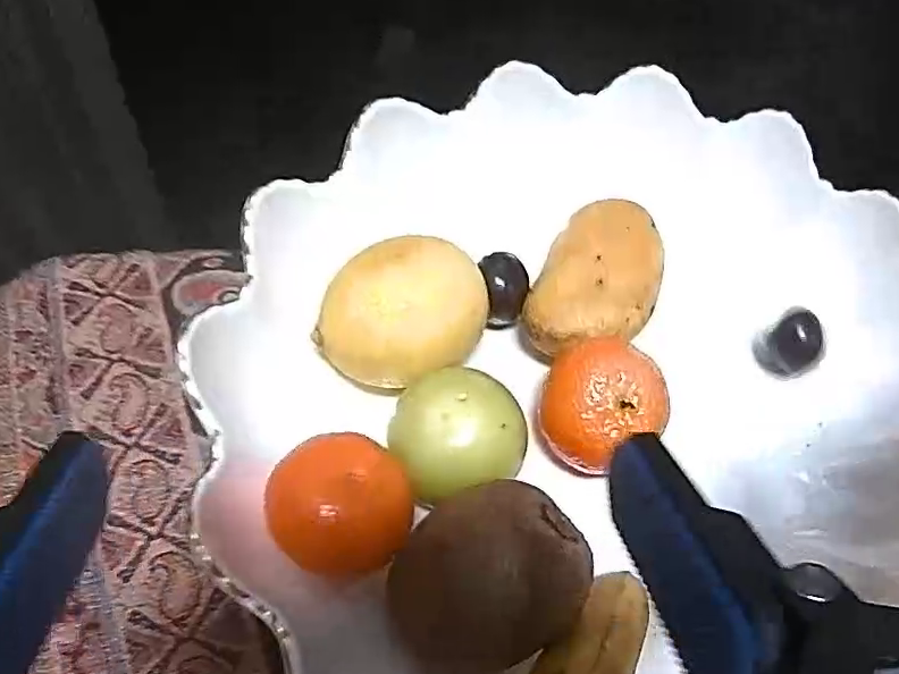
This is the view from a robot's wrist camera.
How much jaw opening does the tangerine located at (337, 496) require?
4.4 centimeters
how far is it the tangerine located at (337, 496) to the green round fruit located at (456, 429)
4.3 centimeters
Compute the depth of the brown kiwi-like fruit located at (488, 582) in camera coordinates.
16.7 centimeters
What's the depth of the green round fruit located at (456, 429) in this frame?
21.1 centimeters
